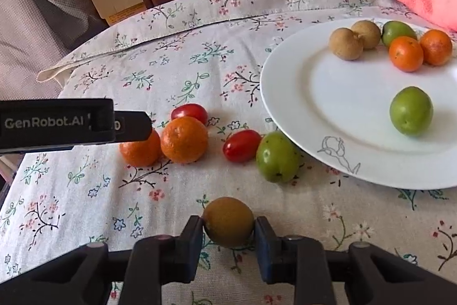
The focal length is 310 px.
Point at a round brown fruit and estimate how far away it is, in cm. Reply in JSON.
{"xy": [228, 221], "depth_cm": 13.5}
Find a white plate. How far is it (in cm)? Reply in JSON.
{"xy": [347, 120], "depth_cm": 20.1}
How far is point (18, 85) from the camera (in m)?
0.51
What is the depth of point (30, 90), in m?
0.53
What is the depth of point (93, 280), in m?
0.07
